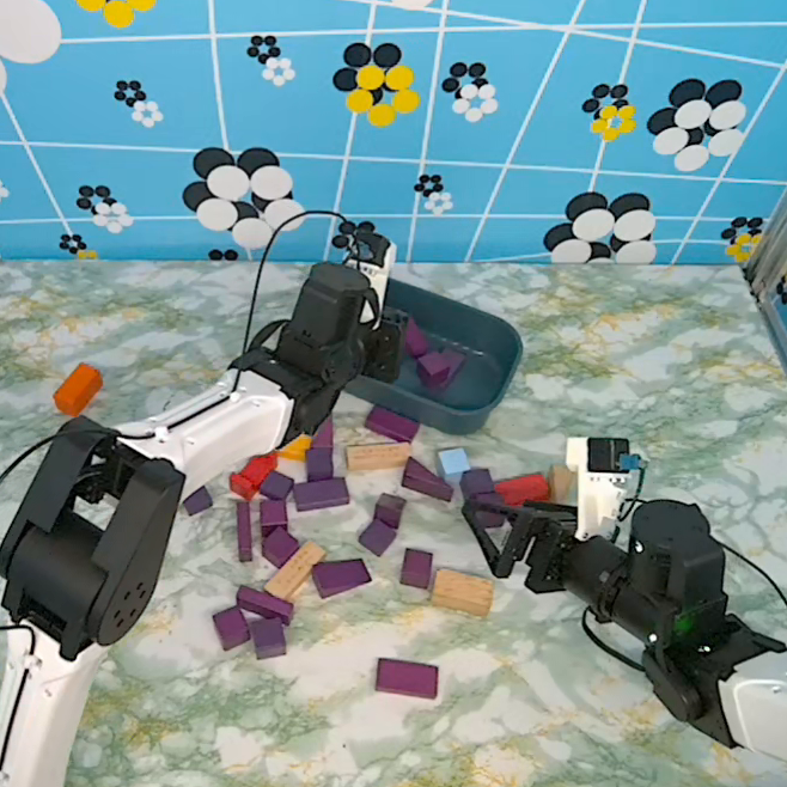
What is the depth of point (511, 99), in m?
1.065
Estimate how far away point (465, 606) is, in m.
0.911
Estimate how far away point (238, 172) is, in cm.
115.2
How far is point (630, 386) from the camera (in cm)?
110.7
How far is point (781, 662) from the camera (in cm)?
62.0
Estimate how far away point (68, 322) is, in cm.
117.6
